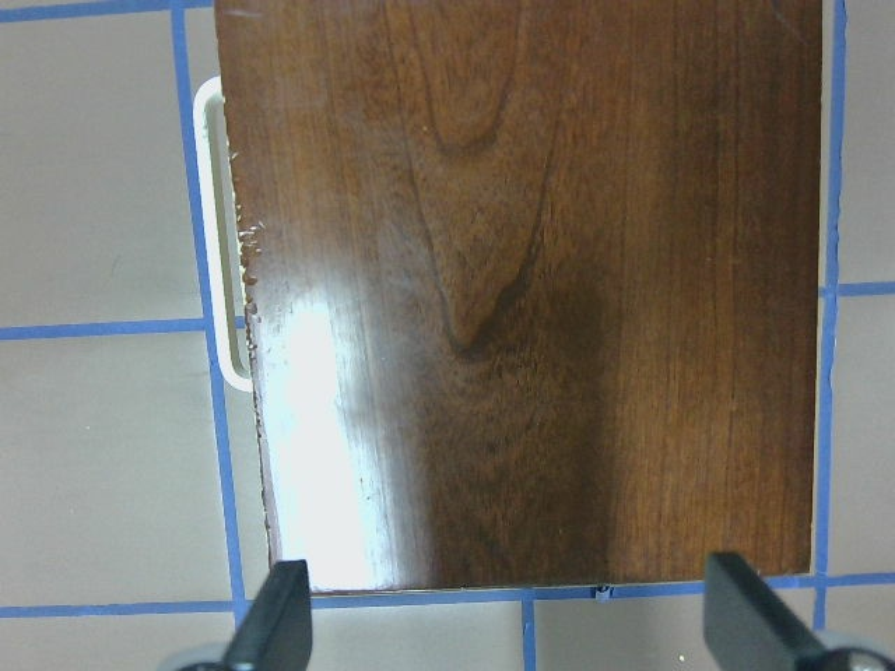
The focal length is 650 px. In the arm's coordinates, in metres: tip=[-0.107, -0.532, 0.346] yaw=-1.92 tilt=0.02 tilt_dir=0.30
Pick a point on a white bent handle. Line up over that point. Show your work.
White bent handle: at (210, 98)
Spot straight below the gripper: (484, 432)
Error right in the picture ≈ -0.138 m
Error up in the picture ≈ 0.168 m
Picture right, in the arm's axes = (cos(yaw), sin(yaw)) = (cos(-1.92), sin(-1.92)) = (-0.342, -0.940)
Picture up, in the arm's axes = (-sin(yaw), cos(yaw)) = (0.940, -0.342)
Move = error right × picture right + error up × picture up = -0.138 × (-0.342, -0.940) + 0.168 × (0.940, -0.342) = (0.205, 0.072) m
New position = tip + move = (-0.107, -0.532) + (0.205, 0.072) = (0.098, -0.460) m
Length of the move = √(0.205² + 0.072²) = 0.217 m
Lined up to begin with (within 0.02 m)? 0.217 ≥ 0.02, so no
